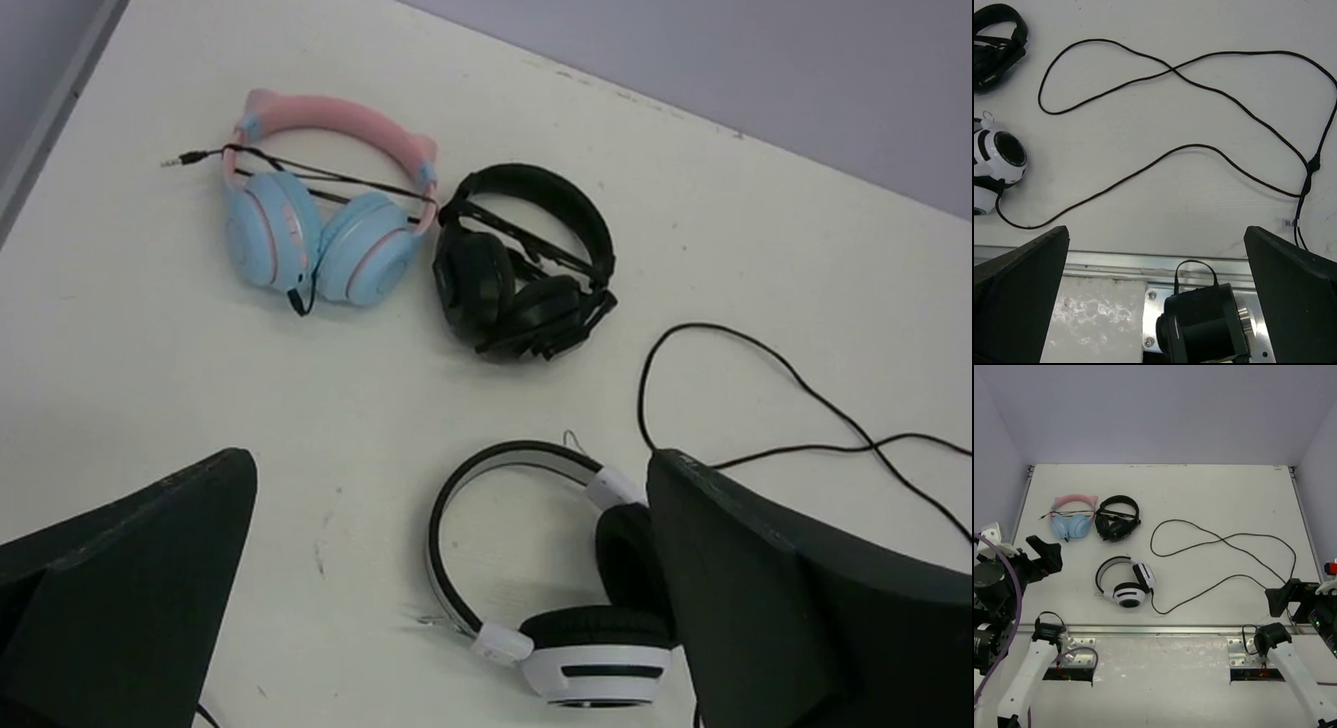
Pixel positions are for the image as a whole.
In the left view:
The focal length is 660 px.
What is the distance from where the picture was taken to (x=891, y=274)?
0.765 m

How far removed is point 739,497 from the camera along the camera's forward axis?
0.354 ft

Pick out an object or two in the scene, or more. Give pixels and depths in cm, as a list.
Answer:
- headphones (451, 483): 47.8 cm

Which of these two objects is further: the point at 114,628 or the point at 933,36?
the point at 933,36

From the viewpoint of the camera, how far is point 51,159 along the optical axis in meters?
0.495

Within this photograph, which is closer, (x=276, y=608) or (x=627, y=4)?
(x=276, y=608)

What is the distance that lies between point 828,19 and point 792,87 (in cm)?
8.3

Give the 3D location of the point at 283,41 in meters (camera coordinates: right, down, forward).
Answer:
(-0.189, -0.300, 0.615)

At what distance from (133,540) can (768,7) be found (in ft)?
2.511

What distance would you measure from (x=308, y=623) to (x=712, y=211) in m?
0.568

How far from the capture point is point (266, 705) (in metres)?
0.395

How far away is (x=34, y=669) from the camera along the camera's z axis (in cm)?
7.3

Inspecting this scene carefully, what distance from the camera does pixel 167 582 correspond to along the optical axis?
0.106m

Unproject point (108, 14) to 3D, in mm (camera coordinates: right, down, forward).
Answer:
(-330, -306, 574)

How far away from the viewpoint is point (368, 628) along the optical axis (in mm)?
433

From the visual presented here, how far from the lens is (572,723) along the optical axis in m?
0.449

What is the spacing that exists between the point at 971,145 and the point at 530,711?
2.674 feet

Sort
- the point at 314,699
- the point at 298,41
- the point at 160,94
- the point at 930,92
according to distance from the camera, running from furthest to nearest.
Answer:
the point at 930,92 → the point at 298,41 → the point at 160,94 → the point at 314,699
